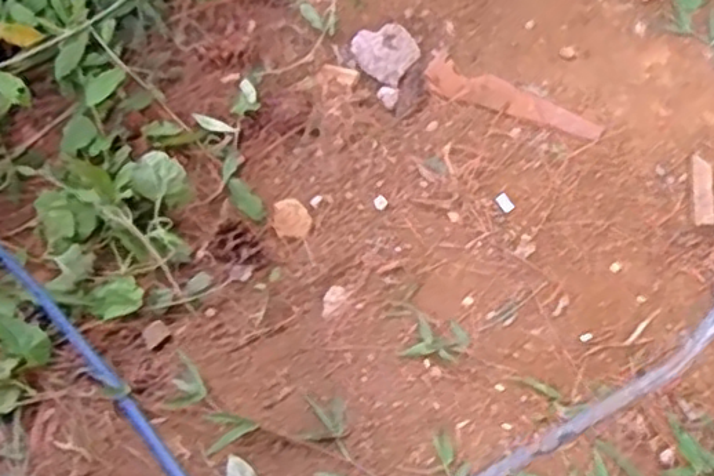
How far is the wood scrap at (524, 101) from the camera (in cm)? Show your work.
Opposite edges: (428, 61), (594, 140)
Physical size ~ 19.4 cm
Apparent size = sqrt((594 - 428)**2 + (140 - 61)**2) = 184 px
Focal length ~ 810 px
Depth = focal length * physical size / apparent size = 810 * 19.4 / 184 = 85.4 cm
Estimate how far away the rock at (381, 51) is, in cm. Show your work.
Opposite edges: (359, 30), (408, 68)
Physical size ~ 6.8 cm
Apparent size = sqrt((408 - 359)**2 + (68 - 30)**2) = 62 px
Depth = focal length * physical size / apparent size = 810 * 6.8 / 62 = 88.8 cm
